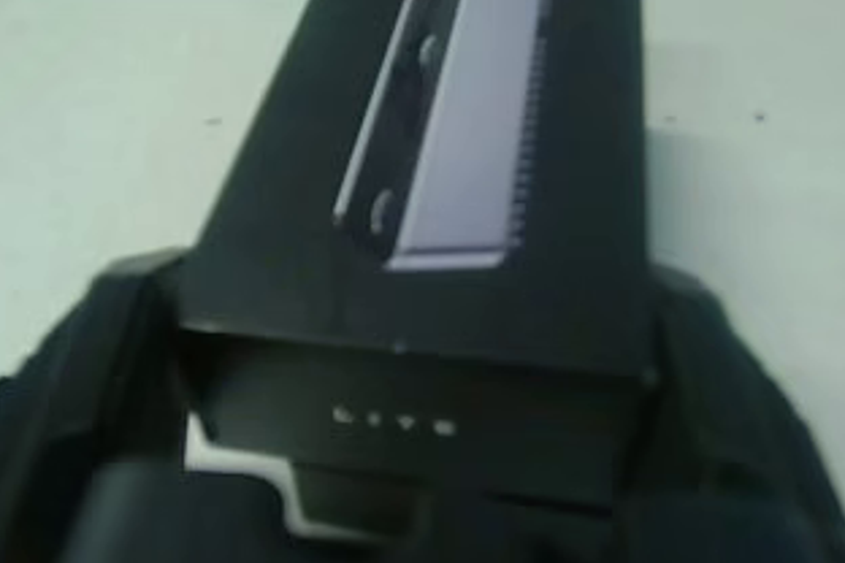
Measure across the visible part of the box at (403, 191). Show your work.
True size ≈ 5.3 cm
Endpoints: (228, 179), (644, 208)
Size in the image = √((644 − 228)² + (208 − 179)²) = 417 px
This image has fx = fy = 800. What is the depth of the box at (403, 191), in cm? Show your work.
Distance = focal length × true size ÷ size in the image = 800 × 5.3 ÷ 417 = 10.2 cm
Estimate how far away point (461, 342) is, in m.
0.088
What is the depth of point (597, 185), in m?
0.102
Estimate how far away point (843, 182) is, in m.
0.173
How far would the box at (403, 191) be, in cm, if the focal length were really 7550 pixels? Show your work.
Distance = focal length × true size ÷ size in the image = 7550 × 5.3 ÷ 417 = 96.0 cm
